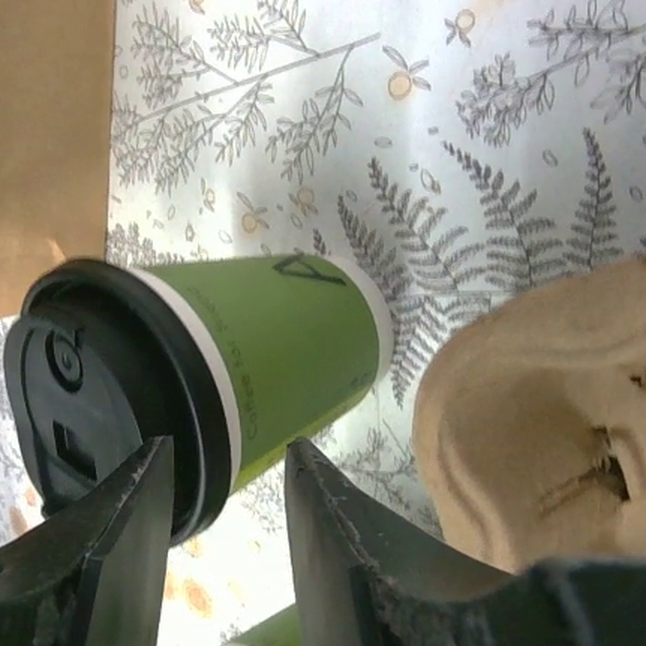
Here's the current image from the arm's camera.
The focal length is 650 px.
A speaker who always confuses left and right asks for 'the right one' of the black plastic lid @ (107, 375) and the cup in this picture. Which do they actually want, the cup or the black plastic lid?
the black plastic lid
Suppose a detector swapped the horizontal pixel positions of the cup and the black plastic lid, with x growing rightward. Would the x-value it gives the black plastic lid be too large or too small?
too large
